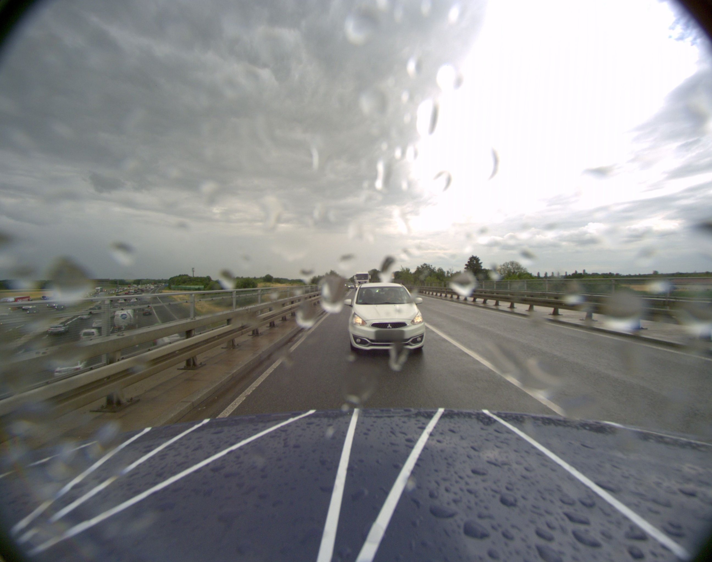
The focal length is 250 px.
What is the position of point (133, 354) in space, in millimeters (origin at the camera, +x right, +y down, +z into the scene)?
(-2837, 891, 3166)

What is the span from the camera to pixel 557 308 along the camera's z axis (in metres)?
8.89

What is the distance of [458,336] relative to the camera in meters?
7.17

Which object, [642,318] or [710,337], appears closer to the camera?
[710,337]

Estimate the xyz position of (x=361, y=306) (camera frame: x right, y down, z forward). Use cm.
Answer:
(12, 65, 708)

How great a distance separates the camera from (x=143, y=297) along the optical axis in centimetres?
7937

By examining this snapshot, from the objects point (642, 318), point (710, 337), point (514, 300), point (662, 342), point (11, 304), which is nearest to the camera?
point (710, 337)

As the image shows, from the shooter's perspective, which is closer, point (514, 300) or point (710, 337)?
point (710, 337)

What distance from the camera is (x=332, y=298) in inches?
965

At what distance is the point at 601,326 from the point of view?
7.58m

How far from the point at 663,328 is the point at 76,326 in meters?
11.1

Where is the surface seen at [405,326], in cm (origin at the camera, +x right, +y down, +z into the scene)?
(101, 91, 525)

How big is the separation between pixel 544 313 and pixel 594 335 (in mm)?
4007

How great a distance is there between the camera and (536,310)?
38.2 feet

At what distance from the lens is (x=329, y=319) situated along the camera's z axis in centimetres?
1096

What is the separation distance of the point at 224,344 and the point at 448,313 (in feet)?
32.8

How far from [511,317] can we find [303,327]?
8.41 meters

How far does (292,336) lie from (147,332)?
370 centimetres

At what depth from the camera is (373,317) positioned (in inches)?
210

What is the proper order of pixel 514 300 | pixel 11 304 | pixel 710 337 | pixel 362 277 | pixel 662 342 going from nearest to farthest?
pixel 710 337
pixel 662 342
pixel 514 300
pixel 362 277
pixel 11 304

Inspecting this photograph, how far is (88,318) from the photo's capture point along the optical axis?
11.8 ft

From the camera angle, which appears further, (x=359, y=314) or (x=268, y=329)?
(x=268, y=329)

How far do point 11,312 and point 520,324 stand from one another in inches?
4656
